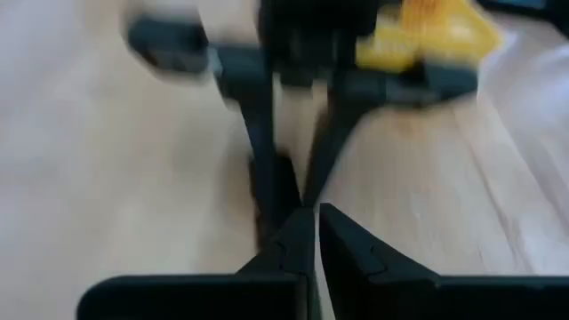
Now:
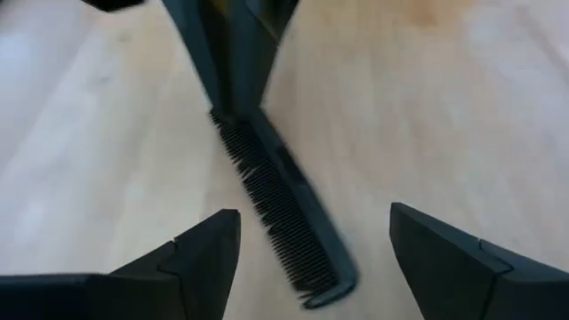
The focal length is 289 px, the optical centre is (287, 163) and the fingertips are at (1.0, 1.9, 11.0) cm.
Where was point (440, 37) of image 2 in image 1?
[414, 148]
